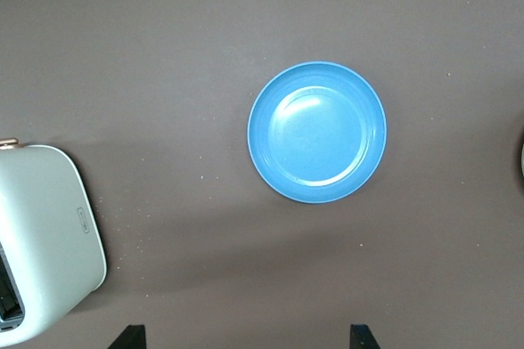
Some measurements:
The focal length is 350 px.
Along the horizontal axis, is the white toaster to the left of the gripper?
yes
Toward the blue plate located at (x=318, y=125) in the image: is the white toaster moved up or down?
up
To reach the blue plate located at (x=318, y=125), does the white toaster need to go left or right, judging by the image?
right
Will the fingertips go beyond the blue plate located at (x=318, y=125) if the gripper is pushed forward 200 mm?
no
